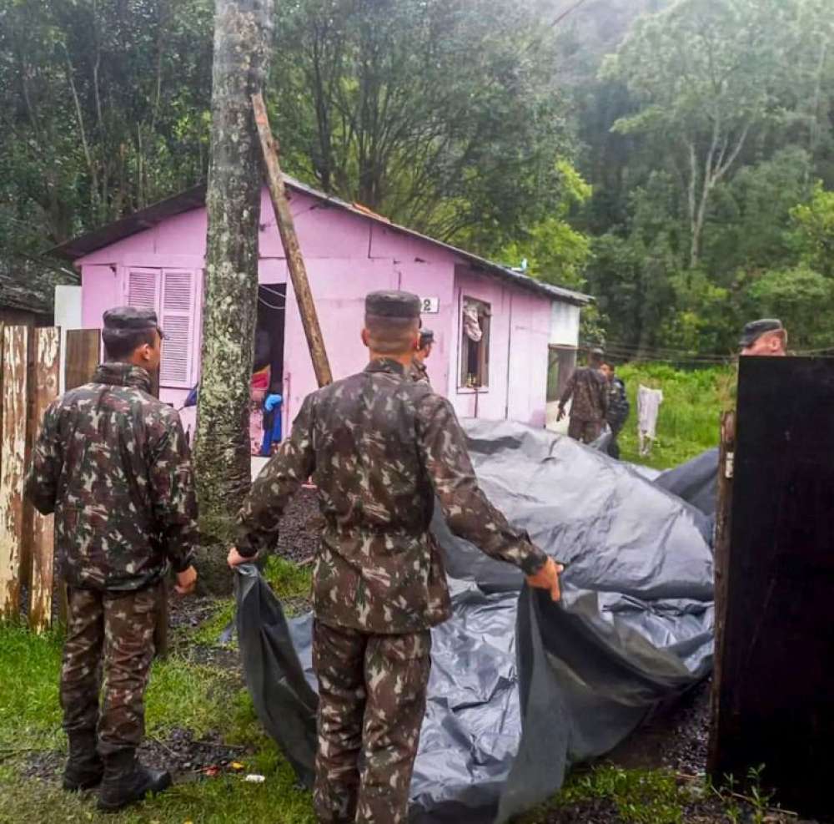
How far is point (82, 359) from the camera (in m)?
4.41
